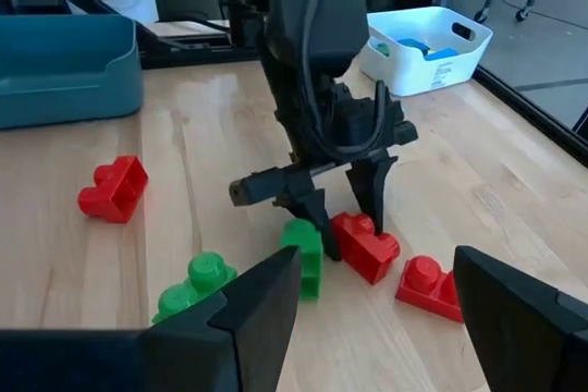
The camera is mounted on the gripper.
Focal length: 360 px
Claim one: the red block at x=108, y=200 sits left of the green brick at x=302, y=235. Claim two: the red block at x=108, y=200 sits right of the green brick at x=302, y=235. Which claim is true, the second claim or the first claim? the first claim
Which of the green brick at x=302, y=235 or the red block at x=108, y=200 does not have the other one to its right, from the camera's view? the green brick
